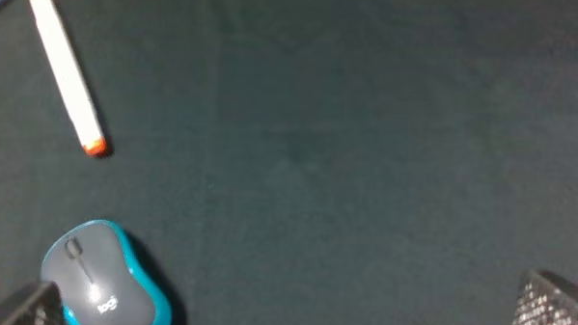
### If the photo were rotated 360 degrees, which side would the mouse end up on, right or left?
left

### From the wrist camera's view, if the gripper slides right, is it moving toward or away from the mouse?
away from

